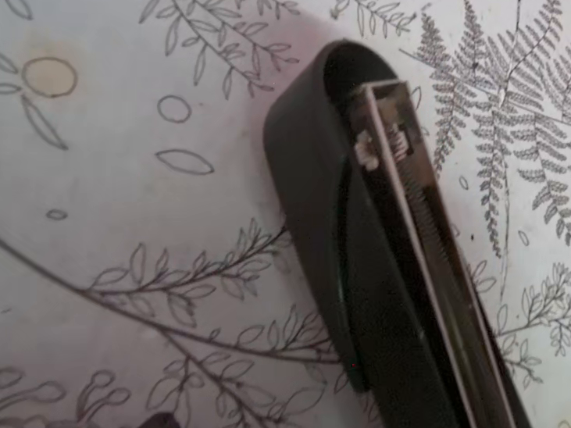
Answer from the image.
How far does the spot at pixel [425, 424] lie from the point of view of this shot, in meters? ~0.107 m
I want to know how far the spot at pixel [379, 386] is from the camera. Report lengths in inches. ~4.6 in
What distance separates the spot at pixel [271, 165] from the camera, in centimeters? ~12.5 cm
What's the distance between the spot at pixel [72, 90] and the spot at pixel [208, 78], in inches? ~1.0 in
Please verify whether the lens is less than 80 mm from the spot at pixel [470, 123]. No
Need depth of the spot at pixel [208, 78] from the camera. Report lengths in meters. ~0.128 m
